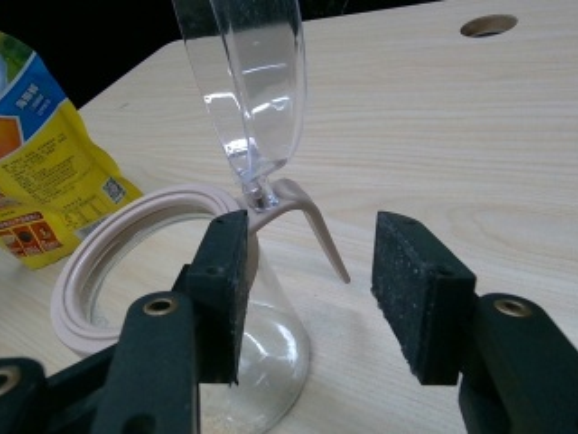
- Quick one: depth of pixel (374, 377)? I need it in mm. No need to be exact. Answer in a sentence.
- From the viewpoint of this photo, pixel (374, 377) is 182 millimetres away.
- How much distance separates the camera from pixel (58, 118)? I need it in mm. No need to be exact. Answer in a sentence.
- The distance between the lens and pixel (58, 118) is 273 millimetres.
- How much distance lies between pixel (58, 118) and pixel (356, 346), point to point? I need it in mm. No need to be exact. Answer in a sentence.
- Pixel (58, 118) and pixel (356, 346) sit about 252 millimetres from each other.
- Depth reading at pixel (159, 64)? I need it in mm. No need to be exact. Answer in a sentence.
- In this image, the depth of pixel (159, 64) is roughly 632 millimetres.
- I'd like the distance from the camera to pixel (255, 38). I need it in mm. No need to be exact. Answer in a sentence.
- The distance from the camera to pixel (255, 38) is 89 millimetres.
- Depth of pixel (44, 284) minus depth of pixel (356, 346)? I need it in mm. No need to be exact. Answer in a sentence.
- The depth gap between pixel (356, 346) and the farther pixel (44, 284) is 113 millimetres.
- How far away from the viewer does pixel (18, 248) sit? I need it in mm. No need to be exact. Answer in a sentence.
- Along the camera's viewing axis, pixel (18, 248) is 307 millimetres out.
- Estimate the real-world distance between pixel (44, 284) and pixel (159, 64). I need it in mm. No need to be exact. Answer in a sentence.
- A straight line from pixel (44, 284) to pixel (159, 64) would be 445 millimetres long.
